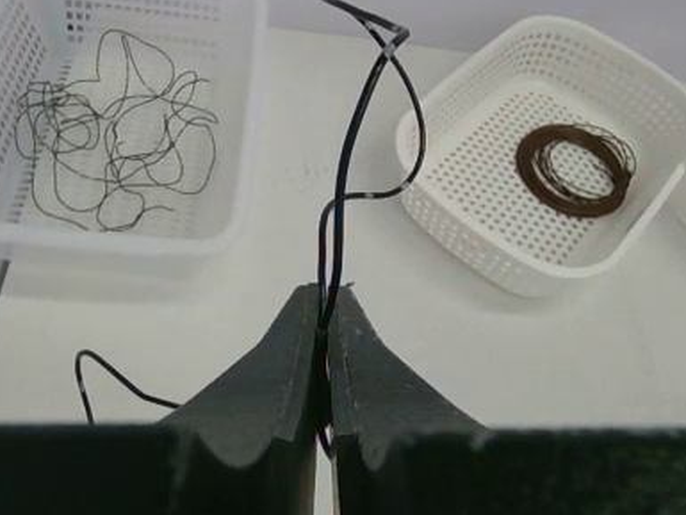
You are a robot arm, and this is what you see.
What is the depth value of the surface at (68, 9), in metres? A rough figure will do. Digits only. 0.74
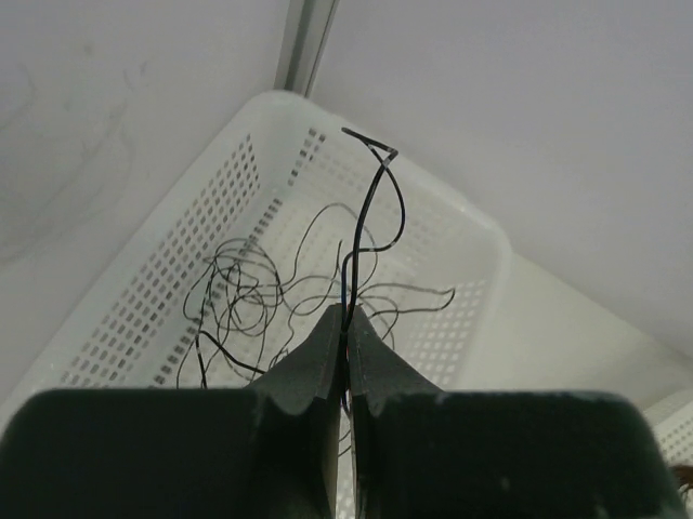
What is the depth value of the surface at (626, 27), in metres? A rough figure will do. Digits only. 0.27
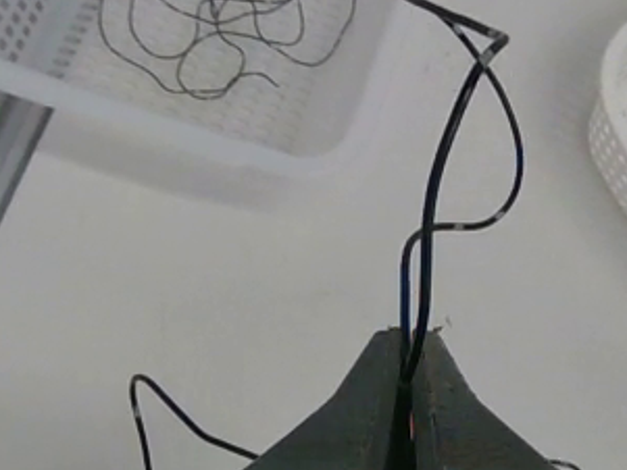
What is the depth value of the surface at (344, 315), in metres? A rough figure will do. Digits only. 0.54
